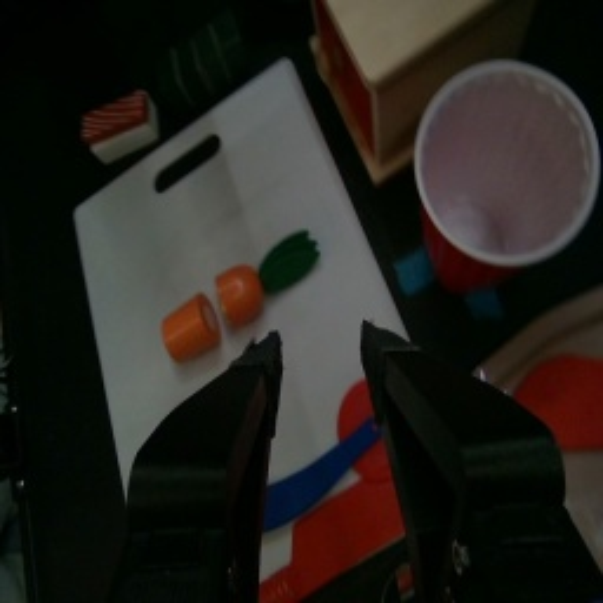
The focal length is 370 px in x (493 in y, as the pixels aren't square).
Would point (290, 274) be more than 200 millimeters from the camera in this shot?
Yes.
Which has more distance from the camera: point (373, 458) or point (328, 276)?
Point (328, 276).
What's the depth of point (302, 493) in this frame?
Approx. 295 millimeters.
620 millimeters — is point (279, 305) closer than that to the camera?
Yes.
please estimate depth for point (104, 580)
Approx. 309 millimeters.
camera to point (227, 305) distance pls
Approx. 324 millimeters.
